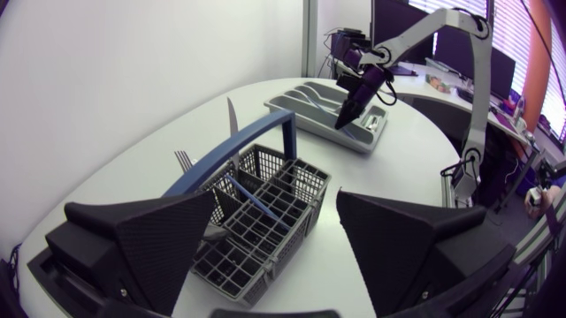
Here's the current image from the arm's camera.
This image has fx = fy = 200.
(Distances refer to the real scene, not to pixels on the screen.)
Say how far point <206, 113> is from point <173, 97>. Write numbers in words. one hundred forty-five millimetres
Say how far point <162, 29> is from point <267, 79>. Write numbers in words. six hundred ninety-four millimetres
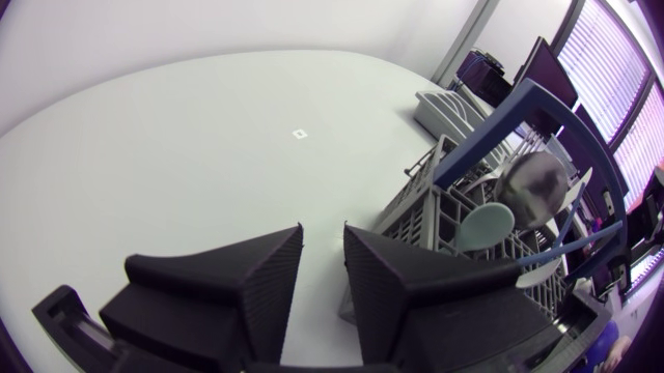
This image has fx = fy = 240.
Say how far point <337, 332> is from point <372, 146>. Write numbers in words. two hundred sixty-three millimetres
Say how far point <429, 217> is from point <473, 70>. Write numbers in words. one thousand three hundred forty-nine millimetres
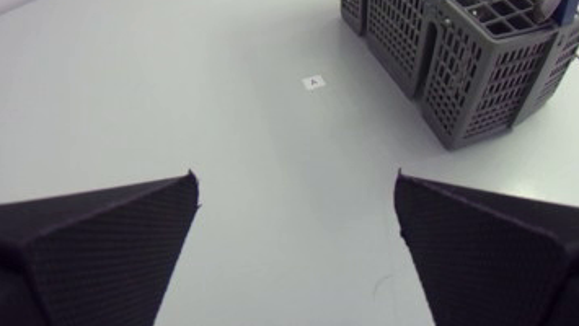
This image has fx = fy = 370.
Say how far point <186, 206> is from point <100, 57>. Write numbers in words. three hundred fifty-eight millimetres
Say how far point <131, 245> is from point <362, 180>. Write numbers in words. two hundred twenty millimetres
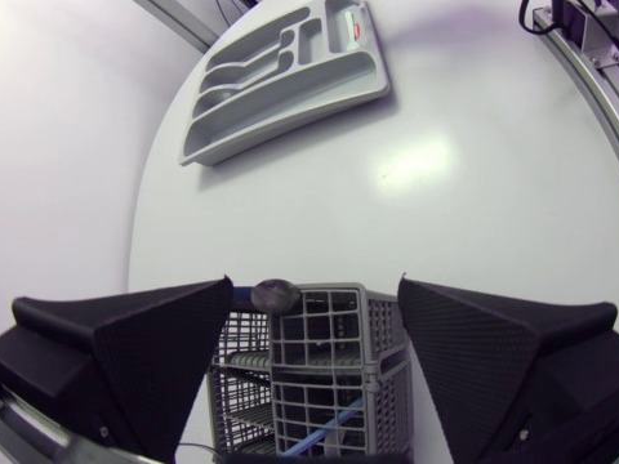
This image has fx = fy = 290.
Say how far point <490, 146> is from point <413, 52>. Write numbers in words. one hundred eighty-one millimetres
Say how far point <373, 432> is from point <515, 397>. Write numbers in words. one hundred thirty-four millimetres
